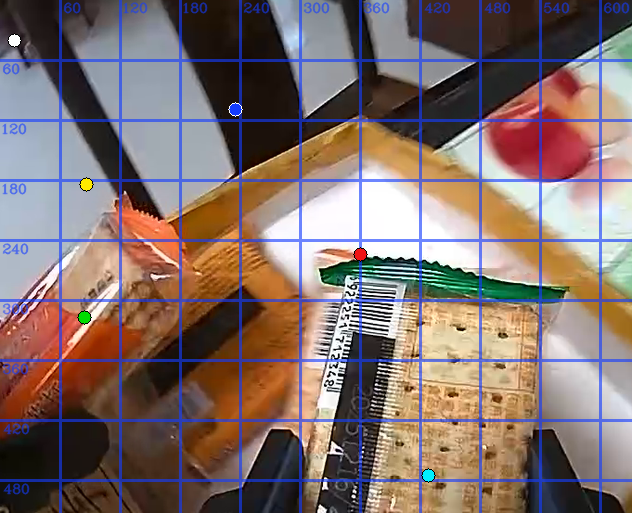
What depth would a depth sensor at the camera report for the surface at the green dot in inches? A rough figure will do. approx. 5 in
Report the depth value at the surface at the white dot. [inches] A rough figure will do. approx. 99 in
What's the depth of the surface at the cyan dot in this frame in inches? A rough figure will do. approx. 4 in
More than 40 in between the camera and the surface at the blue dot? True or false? false
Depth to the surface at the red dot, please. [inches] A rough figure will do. approx. 9 in
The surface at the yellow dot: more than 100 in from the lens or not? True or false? false
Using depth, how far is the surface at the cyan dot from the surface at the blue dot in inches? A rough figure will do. approx. 23 in
